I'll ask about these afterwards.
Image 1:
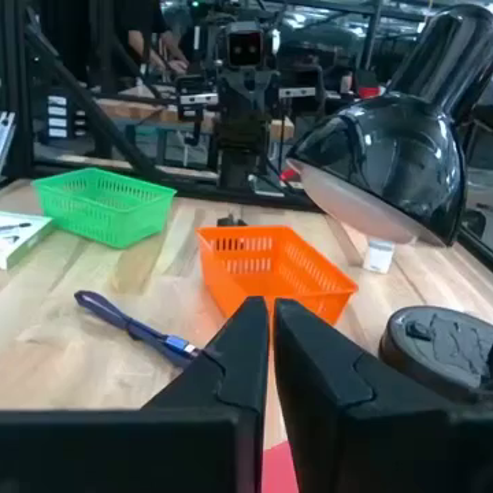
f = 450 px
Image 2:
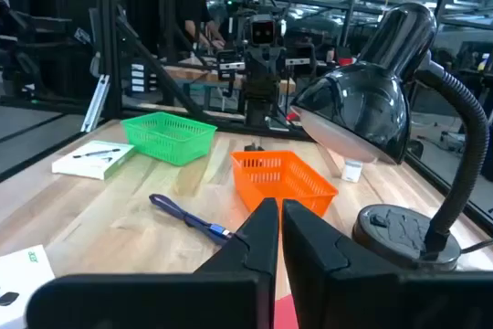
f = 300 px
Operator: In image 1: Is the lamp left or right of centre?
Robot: Right
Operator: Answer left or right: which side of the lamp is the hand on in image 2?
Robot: Left
